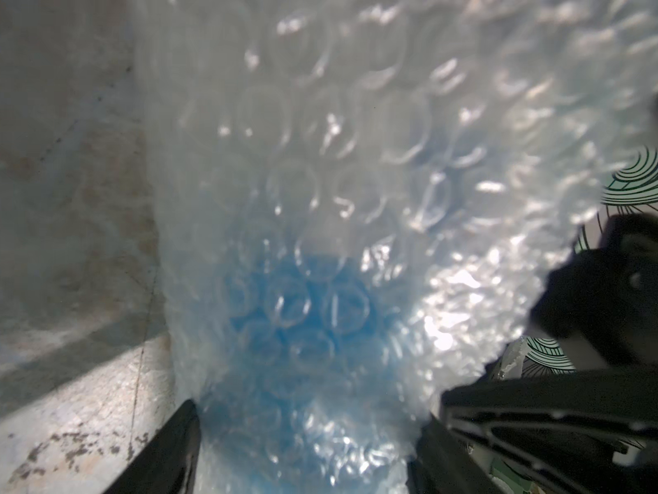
Prompt: Which one is more distant from the lens: the spot at [400, 426] or the spot at [130, 332]? Answer in a sentence.
Response: Of the spot at [400, 426] and the spot at [130, 332], the camera is farther from the spot at [130, 332].

Prompt: what is distance of the spot at [10, 361] to the camera
Answer in a sentence.
Response: Looking through the camera, the spot at [10, 361] is about 7.7 cm away.

Prompt: What depth does the camera see the spot at [600, 437] at? Answer in a sentence.
Response: In this image, the depth of the spot at [600, 437] is roughly 9.2 cm.

Prompt: Give me the range from the camera to the spot at [109, 457]. Answer in a sentence.
Response: From the lens, the spot at [109, 457] is about 10.1 cm away.

Prompt: Quick one: depth of the spot at [99, 136]? Answer in a sentence.
Response: The estimated depth of the spot at [99, 136] from the camera is 8.5 cm.

Prompt: how far is the spot at [130, 332] from the spot at [68, 394] in real life
Answer in a sentence.
Response: The straight-line distance between the spot at [68, 394] and the spot at [130, 332] is 2.7 cm.

Prompt: From this vantage point, how far off is the spot at [68, 394]? Answer in a sentence.
Response: From where the picture was taken, the spot at [68, 394] is about 8.9 cm away.

